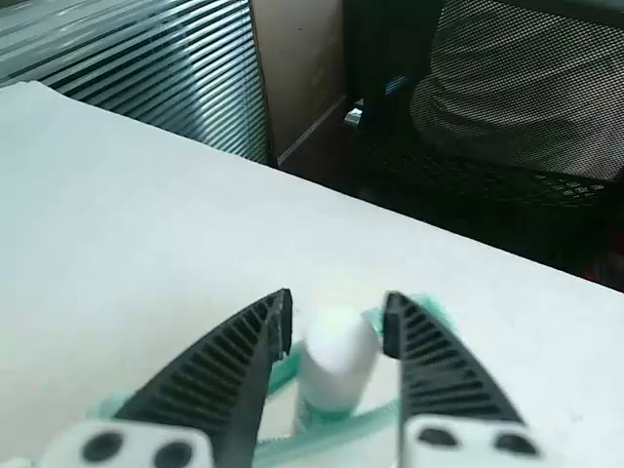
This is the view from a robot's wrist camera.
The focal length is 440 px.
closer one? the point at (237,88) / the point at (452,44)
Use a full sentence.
The nearer to the camera, of the point at (237,88) and the point at (452,44), is the point at (452,44).
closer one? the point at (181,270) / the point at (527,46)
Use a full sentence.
The nearer to the camera, of the point at (181,270) and the point at (527,46), is the point at (181,270).
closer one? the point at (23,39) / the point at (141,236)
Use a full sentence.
The nearer to the camera, of the point at (23,39) and the point at (141,236), is the point at (141,236).
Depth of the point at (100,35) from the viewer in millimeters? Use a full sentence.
The range from the camera to the point at (100,35) is 746 millimeters.
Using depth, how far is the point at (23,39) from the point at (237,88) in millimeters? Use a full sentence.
The point at (23,39) and the point at (237,88) sit about 525 millimeters from each other.
